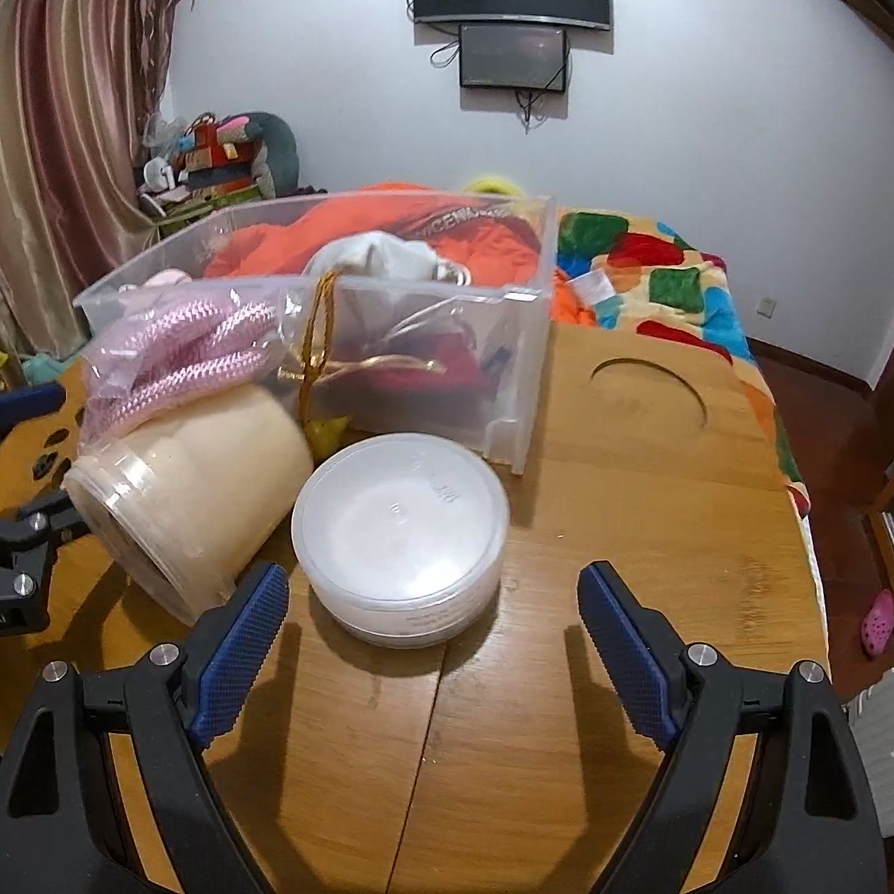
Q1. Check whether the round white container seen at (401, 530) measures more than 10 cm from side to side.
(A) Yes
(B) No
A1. (B)

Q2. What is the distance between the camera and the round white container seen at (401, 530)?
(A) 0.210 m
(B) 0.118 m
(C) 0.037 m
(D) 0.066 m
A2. (B)

